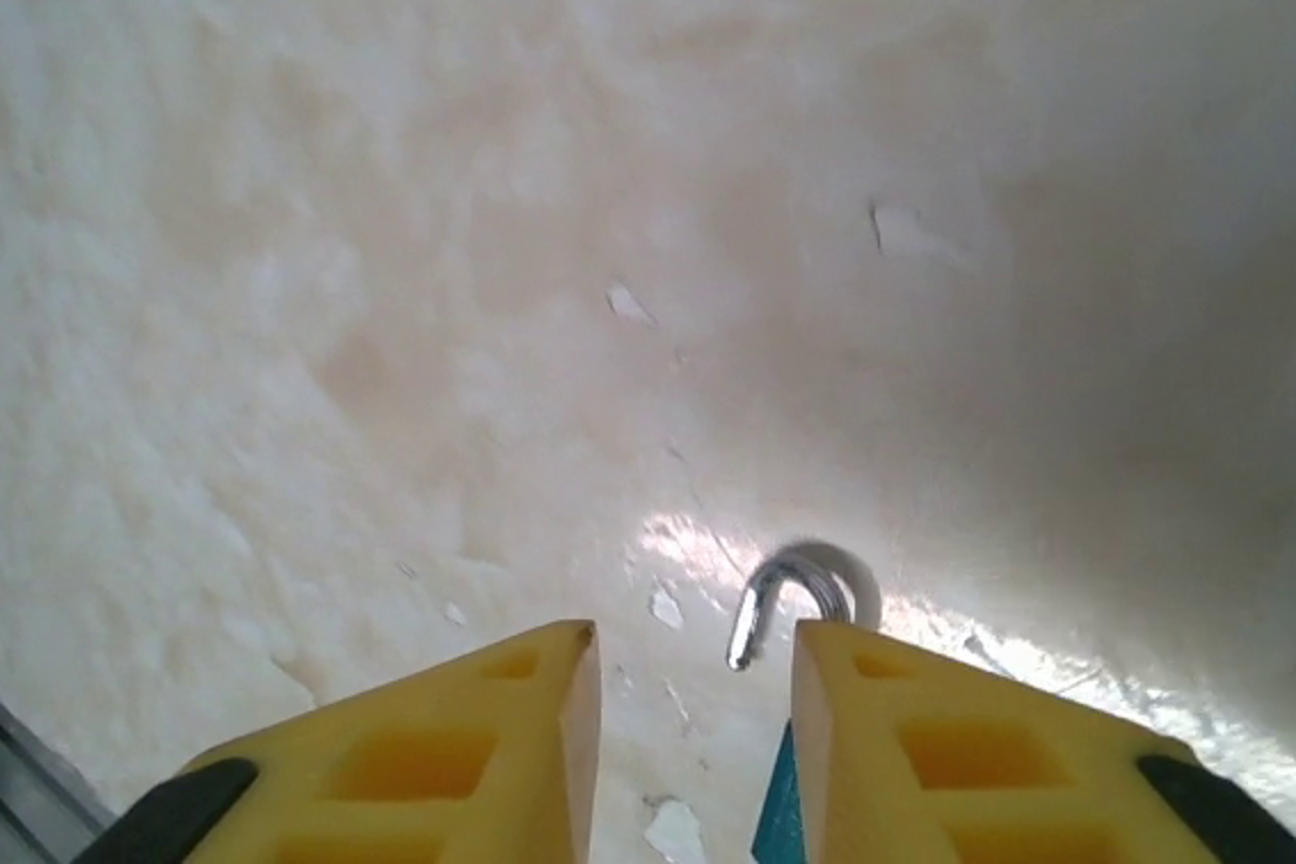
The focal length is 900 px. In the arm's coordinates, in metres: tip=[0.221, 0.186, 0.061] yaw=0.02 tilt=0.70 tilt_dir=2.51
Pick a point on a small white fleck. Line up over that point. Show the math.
Small white fleck: at (673, 817)
Where the gripper would land: (884, 543)
Gap right in the image ≈ -0.040 m
Gap up in the image ≈ -0.056 m
Image right, in the arm's axes = (cos(yaw), sin(yaw)) = (cos(0.02), sin(0.02)) = (1.000, 0.020)
Image up, in the arm's axes = (-sin(yaw), cos(yaw)) = (-0.020, 1.000)
Move = gap right × image right + gap up × image up = -0.040 × (1.000, 0.020) + (-0.056) × (-0.020, 1.000) = (-0.039, -0.057) m
Goal = tip + move = (0.221, 0.186) + (-0.039, -0.057) = (0.182, 0.129) m
Length of the move = √((-0.039)² + (-0.057)²) = 0.069 m
Lined up before the move (within 0.02 m)? 0.069 ≥ 0.02, so no
